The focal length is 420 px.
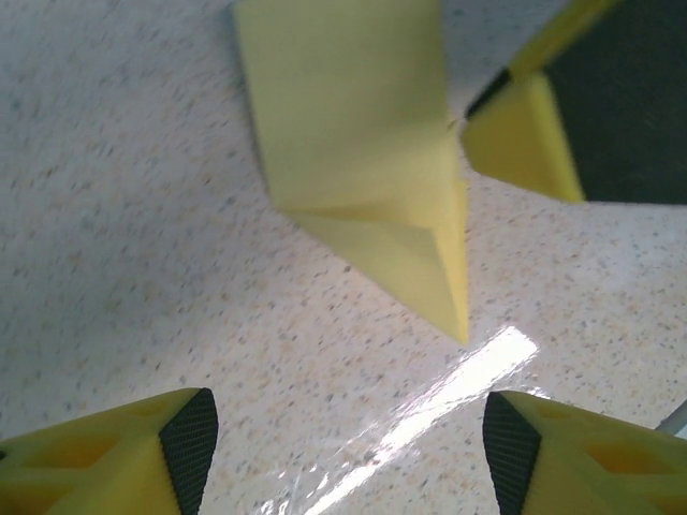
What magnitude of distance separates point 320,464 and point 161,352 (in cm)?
10.2

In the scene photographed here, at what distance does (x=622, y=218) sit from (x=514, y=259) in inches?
3.34

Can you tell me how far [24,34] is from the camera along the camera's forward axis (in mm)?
218

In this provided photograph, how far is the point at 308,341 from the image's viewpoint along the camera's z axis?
0.747 feet

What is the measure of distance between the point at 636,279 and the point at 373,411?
0.630 feet

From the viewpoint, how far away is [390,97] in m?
0.195

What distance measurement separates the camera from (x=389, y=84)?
0.633 ft

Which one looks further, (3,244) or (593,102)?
(3,244)

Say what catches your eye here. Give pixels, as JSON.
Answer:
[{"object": "paper", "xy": [365, 193]}]

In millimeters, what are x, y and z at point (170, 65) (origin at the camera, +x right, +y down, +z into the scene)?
(-96, -106, 230)

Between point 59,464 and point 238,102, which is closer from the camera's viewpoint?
point 59,464

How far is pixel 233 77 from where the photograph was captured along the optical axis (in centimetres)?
23.6

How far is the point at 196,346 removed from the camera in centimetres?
21.7

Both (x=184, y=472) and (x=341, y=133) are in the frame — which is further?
(x=341, y=133)

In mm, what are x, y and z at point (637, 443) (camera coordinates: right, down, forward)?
(47, 30, 66)

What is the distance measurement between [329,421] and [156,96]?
0.201 m

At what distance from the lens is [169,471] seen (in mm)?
71

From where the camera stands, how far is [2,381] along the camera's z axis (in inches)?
7.86
